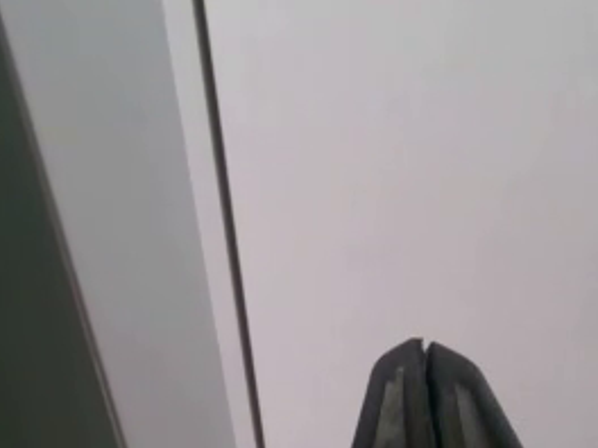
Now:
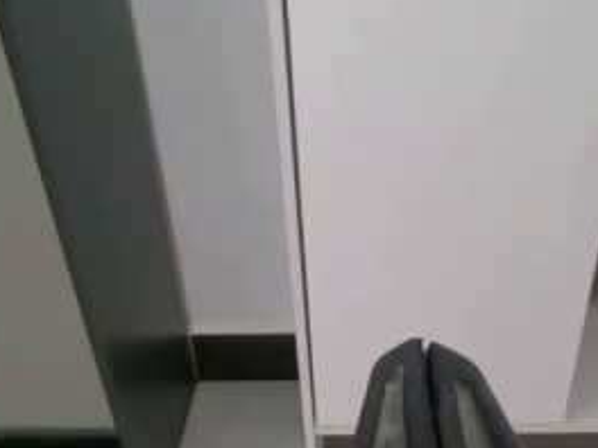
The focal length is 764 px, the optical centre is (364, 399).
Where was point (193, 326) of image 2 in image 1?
out of view
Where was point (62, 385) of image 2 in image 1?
out of view
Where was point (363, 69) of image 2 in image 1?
[360, 277]
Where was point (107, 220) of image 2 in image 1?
out of view
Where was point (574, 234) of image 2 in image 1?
out of view
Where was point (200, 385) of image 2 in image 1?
out of view
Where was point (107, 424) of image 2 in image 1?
out of view
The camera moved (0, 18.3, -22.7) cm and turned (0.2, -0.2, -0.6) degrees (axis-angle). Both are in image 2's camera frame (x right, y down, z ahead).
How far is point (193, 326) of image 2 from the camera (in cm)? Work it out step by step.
Match in image 1: out of view, so can't triangulate
Depth by eye ≈ 97.6 cm
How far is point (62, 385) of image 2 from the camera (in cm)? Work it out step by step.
Match in image 1: out of view, so can't triangulate
Depth by eye ≈ 70.5 cm
